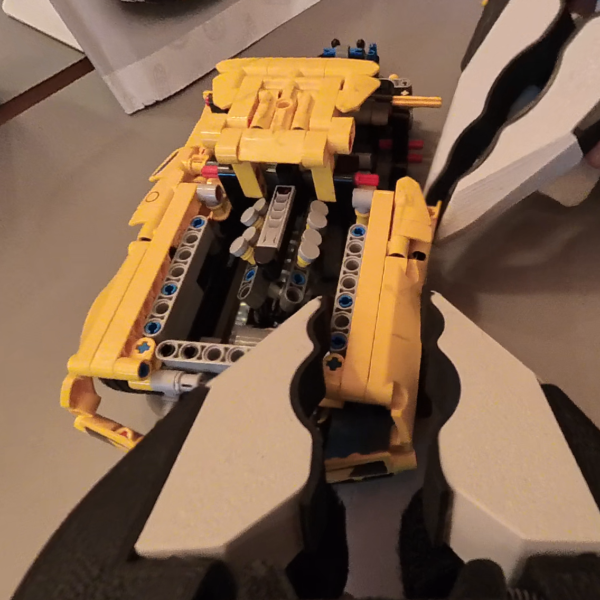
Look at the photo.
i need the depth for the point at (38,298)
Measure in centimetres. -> Depth: 24.6 centimetres.
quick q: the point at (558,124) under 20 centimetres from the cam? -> Yep.
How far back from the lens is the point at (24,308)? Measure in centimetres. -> Roughly 24.4 centimetres.
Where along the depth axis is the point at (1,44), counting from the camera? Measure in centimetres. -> 40.3 centimetres, roughly.
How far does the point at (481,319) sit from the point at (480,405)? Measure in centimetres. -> Around 11.1 centimetres.
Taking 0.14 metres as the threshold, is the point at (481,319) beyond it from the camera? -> Yep.
